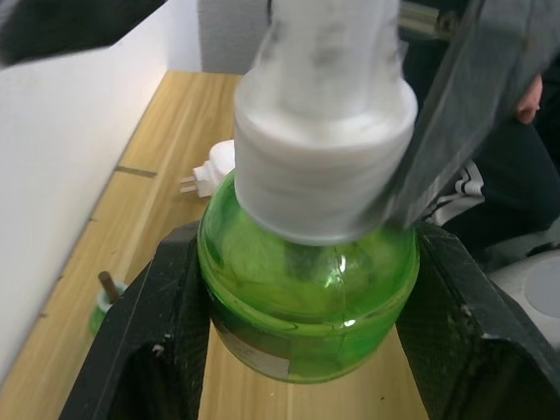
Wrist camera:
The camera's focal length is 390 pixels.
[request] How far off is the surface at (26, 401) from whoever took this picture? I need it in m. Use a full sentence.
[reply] The distance from the camera to the surface at (26, 401) is 0.250 metres.
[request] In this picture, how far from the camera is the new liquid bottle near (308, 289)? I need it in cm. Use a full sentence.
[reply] Seen from the camera, the new liquid bottle near (308, 289) lies at a depth of 6.1 centimetres.
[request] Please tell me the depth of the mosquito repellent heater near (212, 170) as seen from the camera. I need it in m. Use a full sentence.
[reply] The mosquito repellent heater near (212, 170) lies at roughly 0.355 metres from the camera.
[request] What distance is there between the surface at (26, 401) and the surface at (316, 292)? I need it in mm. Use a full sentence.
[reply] Measured point to point, the surface at (26, 401) and the surface at (316, 292) are 277 millimetres apart.
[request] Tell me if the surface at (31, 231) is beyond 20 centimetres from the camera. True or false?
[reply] true
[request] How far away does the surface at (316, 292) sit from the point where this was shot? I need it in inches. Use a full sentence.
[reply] The camera is separated from the surface at (316, 292) by 2.4 inches.
